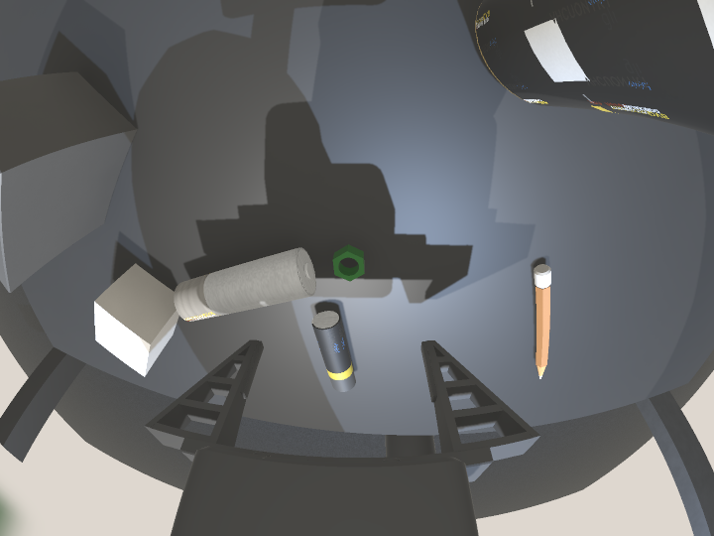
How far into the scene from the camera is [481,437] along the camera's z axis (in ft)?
4.461

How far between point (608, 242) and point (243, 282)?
18.6 cm

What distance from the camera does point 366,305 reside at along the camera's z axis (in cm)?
14.0

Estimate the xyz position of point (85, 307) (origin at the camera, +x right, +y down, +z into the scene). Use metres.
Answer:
(-0.217, 0.031, 0.158)

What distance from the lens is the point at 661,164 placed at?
0.089 metres

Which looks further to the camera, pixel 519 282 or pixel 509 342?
pixel 509 342

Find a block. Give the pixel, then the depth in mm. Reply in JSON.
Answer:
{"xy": [136, 319], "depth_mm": 114}

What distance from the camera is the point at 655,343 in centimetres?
15.8

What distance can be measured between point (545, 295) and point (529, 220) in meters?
0.040

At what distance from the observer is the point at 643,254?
0.385 ft

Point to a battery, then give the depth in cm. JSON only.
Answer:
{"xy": [334, 349], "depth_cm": 13.8}

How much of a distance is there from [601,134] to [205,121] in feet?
0.576

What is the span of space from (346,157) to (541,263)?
106mm

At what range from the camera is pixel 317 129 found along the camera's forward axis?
0.101m

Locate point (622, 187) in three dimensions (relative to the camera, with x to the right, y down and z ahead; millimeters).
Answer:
(136, -41, 100)

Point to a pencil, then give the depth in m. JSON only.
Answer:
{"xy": [542, 315], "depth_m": 0.130}

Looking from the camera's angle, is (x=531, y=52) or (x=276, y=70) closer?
(x=531, y=52)

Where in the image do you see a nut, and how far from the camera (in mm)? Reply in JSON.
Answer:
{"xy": [345, 270], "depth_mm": 128}

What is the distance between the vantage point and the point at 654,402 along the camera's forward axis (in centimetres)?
71.1

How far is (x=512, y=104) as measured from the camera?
0.090 m

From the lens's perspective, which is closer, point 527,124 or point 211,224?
point 527,124
